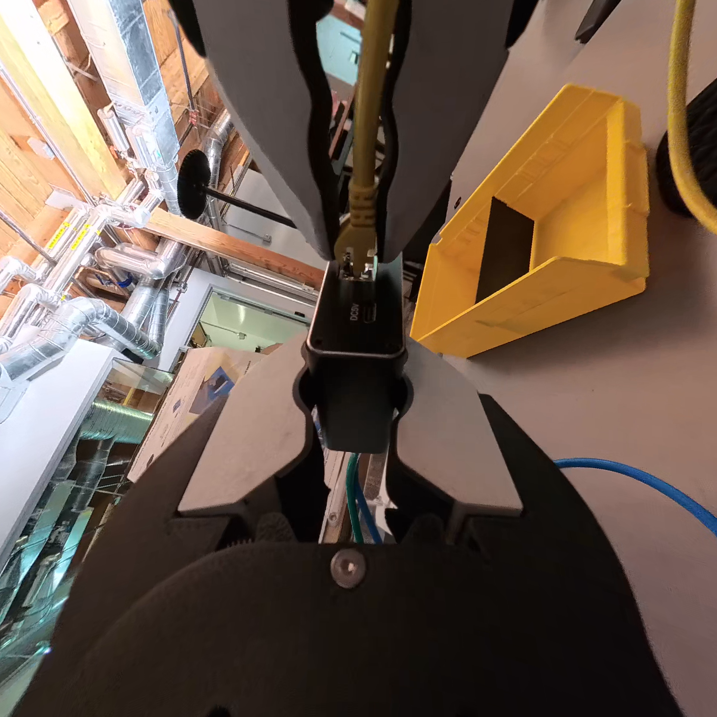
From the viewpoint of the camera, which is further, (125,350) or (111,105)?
(125,350)

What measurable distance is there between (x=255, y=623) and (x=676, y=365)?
0.32 metres

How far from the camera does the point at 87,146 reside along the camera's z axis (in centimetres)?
223.5

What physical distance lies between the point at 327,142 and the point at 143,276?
407.4 centimetres

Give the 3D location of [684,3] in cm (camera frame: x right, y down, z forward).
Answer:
(15.0, -16.3, 13.8)

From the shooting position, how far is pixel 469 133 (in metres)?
0.07

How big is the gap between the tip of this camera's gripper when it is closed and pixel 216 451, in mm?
84

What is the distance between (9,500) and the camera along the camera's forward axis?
206.4 cm

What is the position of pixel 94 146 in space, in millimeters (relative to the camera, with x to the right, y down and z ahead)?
(-2008, -1614, 2286)

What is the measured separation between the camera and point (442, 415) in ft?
0.28

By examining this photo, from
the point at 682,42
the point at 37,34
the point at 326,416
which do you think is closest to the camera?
the point at 326,416

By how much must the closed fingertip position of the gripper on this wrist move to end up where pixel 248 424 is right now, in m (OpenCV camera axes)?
(-0.030, 0.027, -0.062)

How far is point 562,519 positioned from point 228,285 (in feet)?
15.54

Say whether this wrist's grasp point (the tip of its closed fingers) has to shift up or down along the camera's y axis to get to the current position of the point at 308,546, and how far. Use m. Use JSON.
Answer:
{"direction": "down", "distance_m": 0.042}

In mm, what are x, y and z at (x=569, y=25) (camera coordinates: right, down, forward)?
(415, -653, 590)

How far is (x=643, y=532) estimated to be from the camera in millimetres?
215

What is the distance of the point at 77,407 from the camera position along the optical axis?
2318 mm

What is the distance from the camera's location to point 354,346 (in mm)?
84

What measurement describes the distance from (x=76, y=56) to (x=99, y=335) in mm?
2331

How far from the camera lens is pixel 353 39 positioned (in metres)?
4.76

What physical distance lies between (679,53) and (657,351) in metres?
0.19

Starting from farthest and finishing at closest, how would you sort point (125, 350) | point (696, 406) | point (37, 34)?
point (125, 350), point (37, 34), point (696, 406)

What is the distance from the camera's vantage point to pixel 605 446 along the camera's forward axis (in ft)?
0.84

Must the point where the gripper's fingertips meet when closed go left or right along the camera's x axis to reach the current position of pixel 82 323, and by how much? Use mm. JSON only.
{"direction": "left", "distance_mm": 2162}

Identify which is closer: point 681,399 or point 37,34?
point 681,399

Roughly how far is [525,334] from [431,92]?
1.221 ft
